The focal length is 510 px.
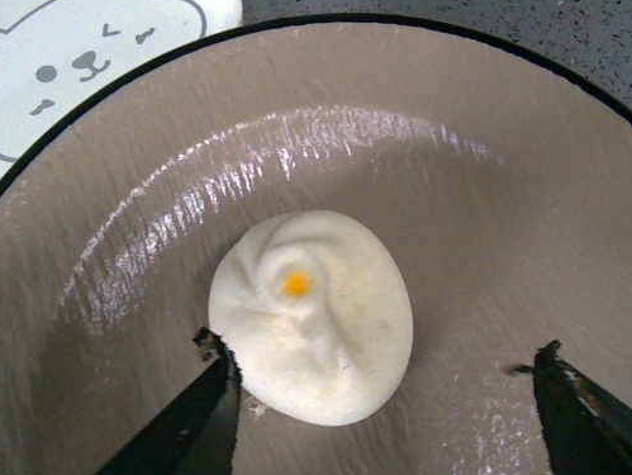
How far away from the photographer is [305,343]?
124 mm

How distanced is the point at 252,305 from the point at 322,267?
0.021m

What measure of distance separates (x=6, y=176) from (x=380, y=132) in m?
0.112

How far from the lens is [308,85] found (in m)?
0.165

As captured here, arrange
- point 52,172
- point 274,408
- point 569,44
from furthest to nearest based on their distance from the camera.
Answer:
1. point 569,44
2. point 52,172
3. point 274,408

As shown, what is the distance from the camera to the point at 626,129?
13.9 centimetres

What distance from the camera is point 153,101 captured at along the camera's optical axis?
6.29 inches

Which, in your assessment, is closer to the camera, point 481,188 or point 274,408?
point 274,408

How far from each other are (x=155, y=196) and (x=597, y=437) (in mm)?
134

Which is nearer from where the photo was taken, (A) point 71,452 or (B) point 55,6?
(A) point 71,452

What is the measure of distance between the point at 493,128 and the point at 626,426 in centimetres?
10.4

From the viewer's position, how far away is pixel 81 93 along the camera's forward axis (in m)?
0.233

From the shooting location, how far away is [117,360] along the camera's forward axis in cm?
14.5

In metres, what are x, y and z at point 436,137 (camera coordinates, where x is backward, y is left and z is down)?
(-0.162, -0.038, -0.032)

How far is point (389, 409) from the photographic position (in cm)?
13.5

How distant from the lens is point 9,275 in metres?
0.142

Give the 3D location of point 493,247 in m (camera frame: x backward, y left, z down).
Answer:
(-0.150, -0.053, 0.003)

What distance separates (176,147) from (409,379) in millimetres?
100

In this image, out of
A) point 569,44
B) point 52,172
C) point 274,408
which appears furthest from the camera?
point 569,44

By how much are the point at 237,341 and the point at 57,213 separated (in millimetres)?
68

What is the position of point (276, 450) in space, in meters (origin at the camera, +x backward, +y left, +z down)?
(-0.133, 0.011, 0.057)

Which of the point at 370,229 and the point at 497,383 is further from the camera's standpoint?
the point at 370,229

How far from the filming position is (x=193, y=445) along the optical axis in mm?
73
